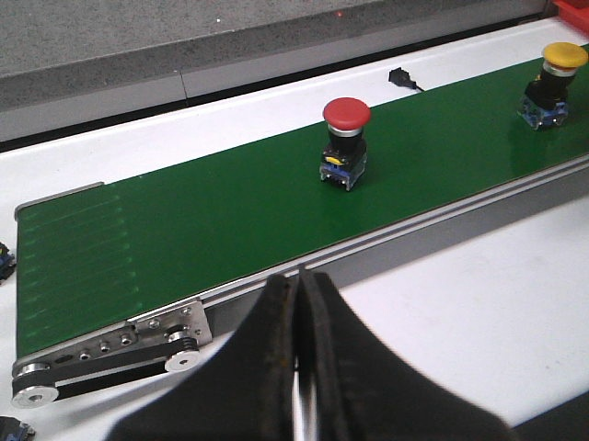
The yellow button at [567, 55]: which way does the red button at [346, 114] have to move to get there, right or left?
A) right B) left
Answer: A
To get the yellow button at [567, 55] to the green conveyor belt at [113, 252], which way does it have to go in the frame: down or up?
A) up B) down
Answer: B
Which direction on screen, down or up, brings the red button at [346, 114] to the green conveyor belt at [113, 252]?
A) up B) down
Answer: B
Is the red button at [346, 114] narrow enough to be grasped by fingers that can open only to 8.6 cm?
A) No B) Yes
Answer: B
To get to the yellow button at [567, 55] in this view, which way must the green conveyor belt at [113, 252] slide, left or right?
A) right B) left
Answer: A
